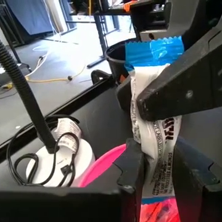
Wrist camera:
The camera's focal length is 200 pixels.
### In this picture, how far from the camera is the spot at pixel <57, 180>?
Around 0.3 m.

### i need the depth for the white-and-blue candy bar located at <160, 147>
Around 0.1 m.

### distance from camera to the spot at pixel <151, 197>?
Around 0.1 m.

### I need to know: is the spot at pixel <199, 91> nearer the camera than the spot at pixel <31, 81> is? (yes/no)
Yes.

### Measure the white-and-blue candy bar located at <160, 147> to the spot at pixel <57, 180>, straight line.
Around 0.3 m.

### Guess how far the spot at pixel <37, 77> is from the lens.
Around 3.2 m.

